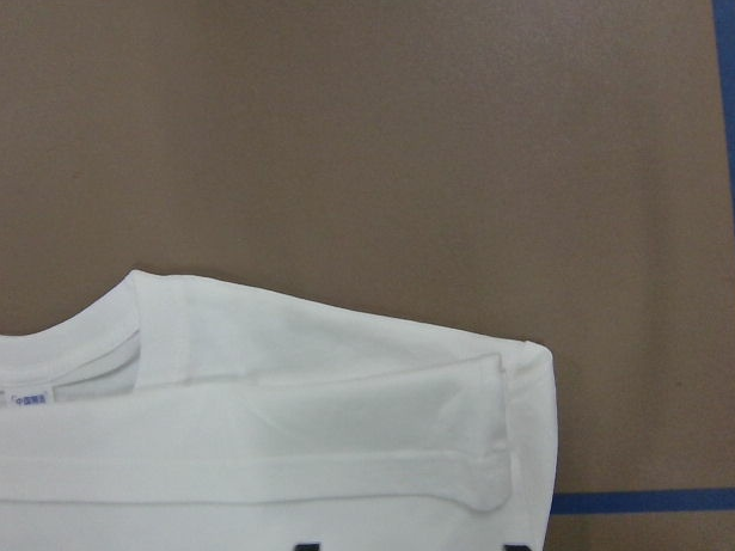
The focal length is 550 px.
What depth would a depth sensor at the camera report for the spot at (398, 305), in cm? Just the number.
26.7
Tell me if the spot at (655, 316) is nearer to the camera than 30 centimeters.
Yes.
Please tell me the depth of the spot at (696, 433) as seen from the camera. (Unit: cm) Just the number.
24.4
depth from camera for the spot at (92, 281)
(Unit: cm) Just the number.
29.6
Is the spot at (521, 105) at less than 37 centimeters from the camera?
Yes.
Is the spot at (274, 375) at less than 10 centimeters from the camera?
No.
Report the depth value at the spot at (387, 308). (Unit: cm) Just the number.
26.8
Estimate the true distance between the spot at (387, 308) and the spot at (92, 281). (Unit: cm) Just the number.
16.1
